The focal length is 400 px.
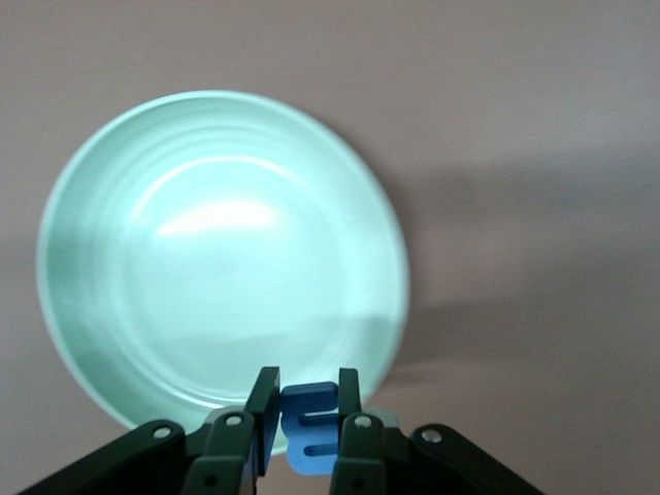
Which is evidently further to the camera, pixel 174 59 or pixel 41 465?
pixel 41 465

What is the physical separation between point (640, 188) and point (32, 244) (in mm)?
354

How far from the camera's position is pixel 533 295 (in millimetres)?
224

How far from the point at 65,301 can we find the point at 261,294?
11.1 cm

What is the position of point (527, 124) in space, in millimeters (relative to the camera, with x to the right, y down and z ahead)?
(103, -68, 211)

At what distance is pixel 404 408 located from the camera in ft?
0.79

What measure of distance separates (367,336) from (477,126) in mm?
128

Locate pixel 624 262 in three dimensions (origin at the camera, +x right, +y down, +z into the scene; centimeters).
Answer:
(16.0, 0.6, 21.7)

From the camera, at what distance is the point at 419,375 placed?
236 millimetres

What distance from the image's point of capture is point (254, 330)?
23.5 centimetres

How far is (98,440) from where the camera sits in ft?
0.86

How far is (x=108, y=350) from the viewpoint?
23.7 centimetres

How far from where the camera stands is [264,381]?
14.8 cm

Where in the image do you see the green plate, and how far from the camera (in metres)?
[221, 259], 0.231 metres

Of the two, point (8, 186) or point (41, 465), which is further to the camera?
point (41, 465)

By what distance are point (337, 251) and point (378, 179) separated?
46mm

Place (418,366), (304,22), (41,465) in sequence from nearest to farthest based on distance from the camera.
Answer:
(304,22), (418,366), (41,465)

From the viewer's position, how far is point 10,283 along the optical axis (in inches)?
9.87
